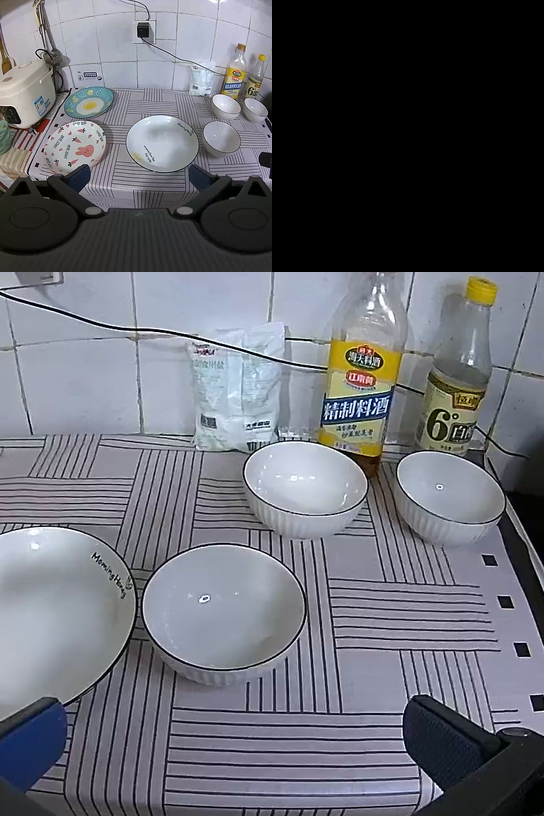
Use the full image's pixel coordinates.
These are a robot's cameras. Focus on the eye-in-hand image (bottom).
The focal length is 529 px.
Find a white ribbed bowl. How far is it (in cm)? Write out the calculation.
Location: (223, 616)
Endpoints: (142, 614), (307, 614)
Span in pixels = 307 - 142 = 165 px
True span: about 11.8 cm
Depth = focal length * true span / span in pixels = 529 * 11.8 / 165 = 37.8 cm
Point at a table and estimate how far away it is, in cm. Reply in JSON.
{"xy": [417, 658], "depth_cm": 42.2}
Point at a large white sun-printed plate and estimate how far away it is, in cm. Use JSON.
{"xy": [21, 619], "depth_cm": 42.4}
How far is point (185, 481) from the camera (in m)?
0.57
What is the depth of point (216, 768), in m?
0.34
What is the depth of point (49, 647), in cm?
40.6
